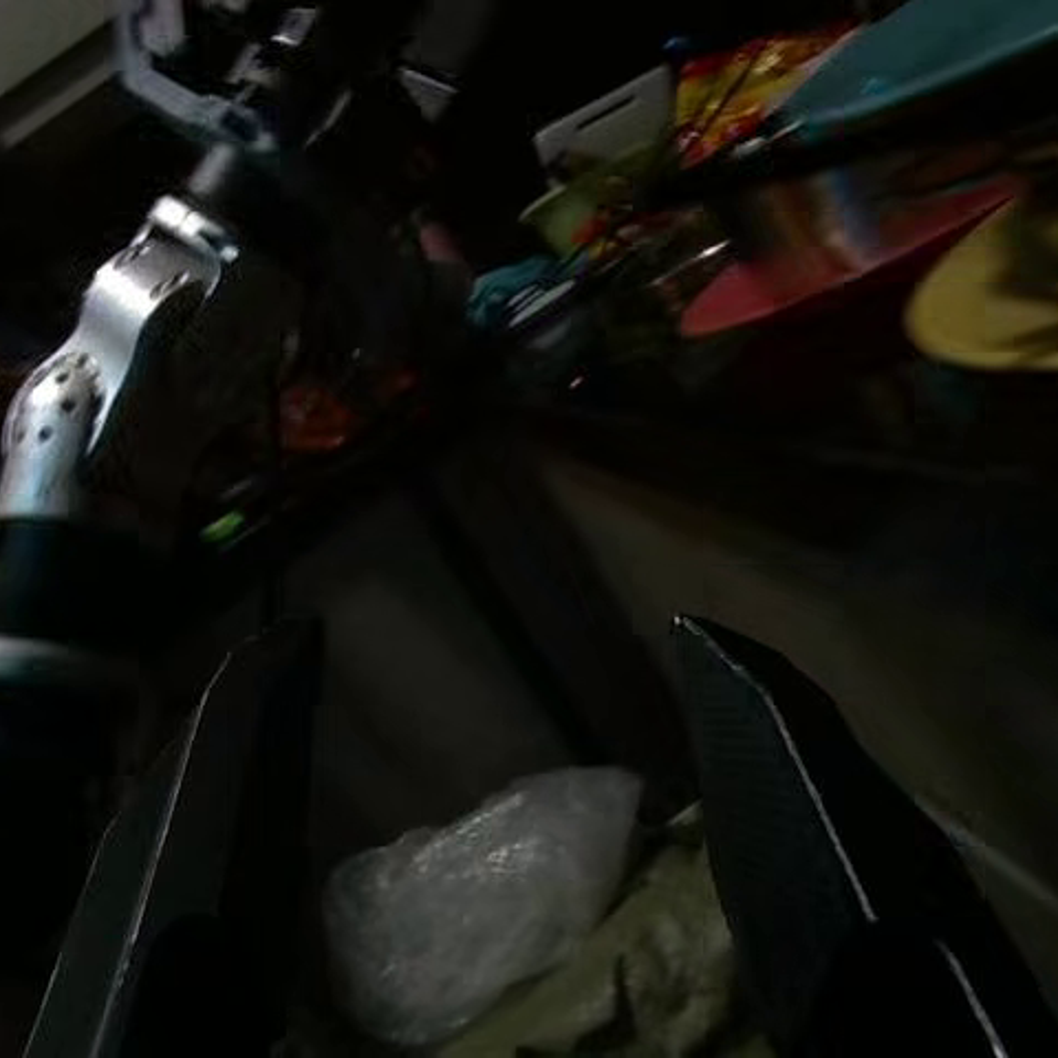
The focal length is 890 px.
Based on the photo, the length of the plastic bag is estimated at 31.9 centimeters.
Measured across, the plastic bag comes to 15.5 centimeters.
